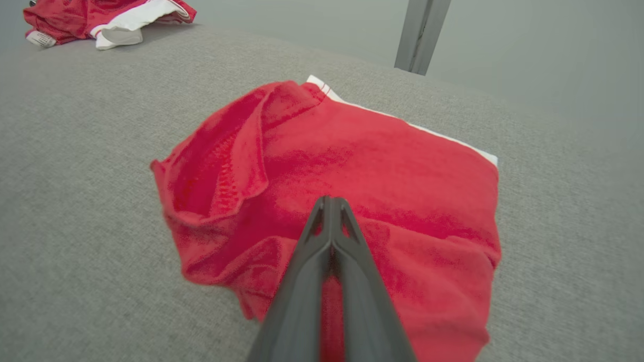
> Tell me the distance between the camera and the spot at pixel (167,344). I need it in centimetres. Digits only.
11.9
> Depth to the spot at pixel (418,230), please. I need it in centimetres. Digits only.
11.7
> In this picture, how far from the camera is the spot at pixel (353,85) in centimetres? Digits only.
27.2
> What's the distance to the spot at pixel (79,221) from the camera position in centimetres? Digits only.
15.9
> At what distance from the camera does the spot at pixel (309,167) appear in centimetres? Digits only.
12.8
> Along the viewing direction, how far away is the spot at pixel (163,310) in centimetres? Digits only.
12.8
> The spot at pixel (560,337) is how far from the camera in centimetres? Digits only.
12.2
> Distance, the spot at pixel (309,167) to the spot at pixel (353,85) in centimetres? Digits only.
17.7
